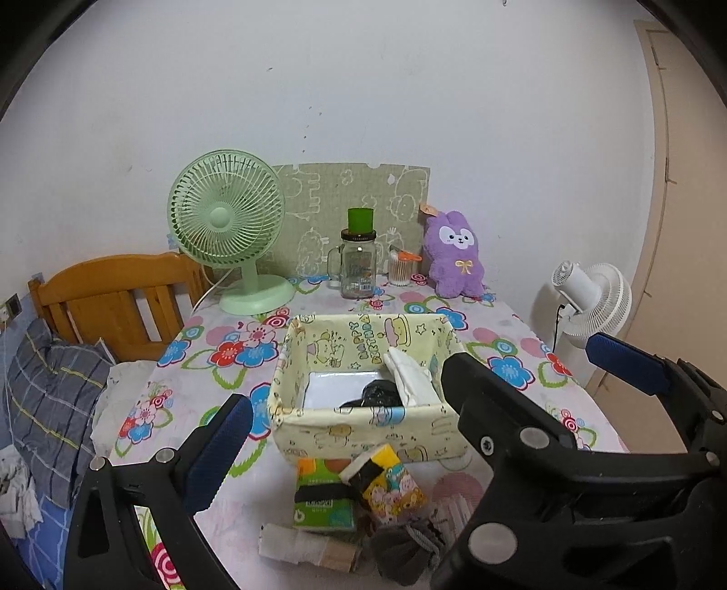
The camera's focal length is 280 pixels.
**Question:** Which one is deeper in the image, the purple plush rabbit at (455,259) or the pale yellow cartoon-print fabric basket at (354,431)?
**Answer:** I'd go with the purple plush rabbit.

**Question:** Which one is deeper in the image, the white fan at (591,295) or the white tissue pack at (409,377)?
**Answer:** I'd go with the white fan.

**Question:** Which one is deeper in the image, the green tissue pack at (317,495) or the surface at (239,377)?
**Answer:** I'd go with the surface at (239,377).

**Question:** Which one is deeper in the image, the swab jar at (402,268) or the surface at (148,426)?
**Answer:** I'd go with the swab jar at (402,268).

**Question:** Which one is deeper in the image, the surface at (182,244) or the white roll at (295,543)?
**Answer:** I'd go with the surface at (182,244).

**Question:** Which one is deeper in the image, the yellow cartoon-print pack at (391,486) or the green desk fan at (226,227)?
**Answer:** I'd go with the green desk fan.

